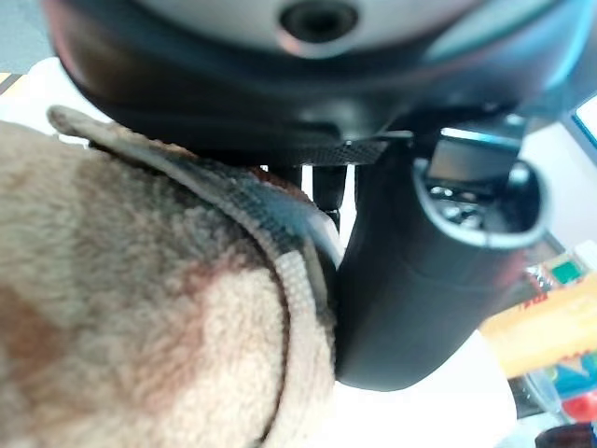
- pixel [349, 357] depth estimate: 73mm
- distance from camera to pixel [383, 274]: 62mm
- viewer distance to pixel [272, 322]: 67mm
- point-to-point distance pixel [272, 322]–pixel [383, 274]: 28mm
